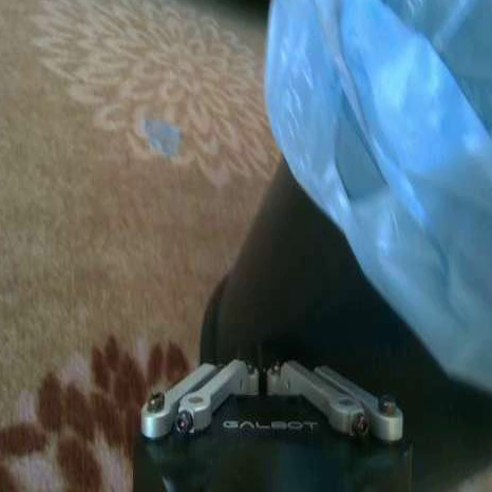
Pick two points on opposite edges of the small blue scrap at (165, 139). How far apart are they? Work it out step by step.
True size ≈ 4.3 cm
Opposite edges: (147, 138), (180, 140)
Apparent size = √((180 - 147)² + (140 - 138)²) = 33 px
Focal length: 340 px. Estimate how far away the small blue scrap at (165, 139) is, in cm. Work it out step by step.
Distance = focal length × true size / apparent size = 340 × 4.3 / 33 = 44.3 cm
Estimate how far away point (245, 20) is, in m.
0.803
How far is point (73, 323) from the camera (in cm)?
27.3
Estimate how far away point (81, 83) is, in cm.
43.7
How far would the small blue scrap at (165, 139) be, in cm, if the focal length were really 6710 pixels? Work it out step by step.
Distance = focal length × true size / apparent size = 6710 × 4.3 / 33 = 874.3 cm
